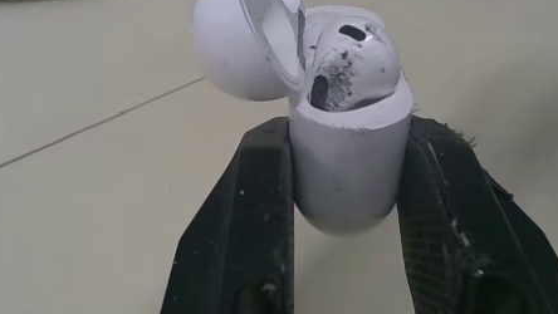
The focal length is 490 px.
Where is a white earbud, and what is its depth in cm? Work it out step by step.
Position in the image: (356, 73)
Endpoints: (312, 64), (400, 64)
Span in pixels = 400 − 312 = 88 px
Physical span ≈ 1.4 cm
Distance from the camera = focal length × physical span ÷ span in pixels = 490 × 1.4 ÷ 88 = 7.8 cm
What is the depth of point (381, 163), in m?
0.076
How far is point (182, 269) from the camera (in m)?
0.062
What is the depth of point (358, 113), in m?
0.073
